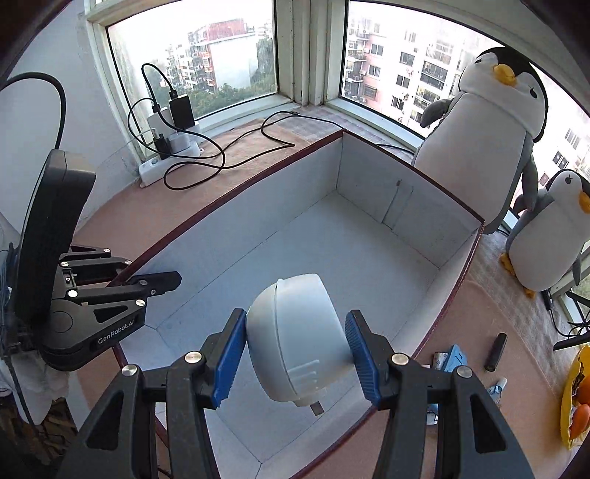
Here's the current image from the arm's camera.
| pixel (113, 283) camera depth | 13.7 centimetres |
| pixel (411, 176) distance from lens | 20.6 centimetres |
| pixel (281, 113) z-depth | 45.9 centimetres |
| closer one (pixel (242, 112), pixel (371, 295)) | pixel (371, 295) |
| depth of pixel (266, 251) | 26.6 centimetres |
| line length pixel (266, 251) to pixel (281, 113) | 38.2 centimetres |
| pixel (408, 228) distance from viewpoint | 25.8 centimetres |
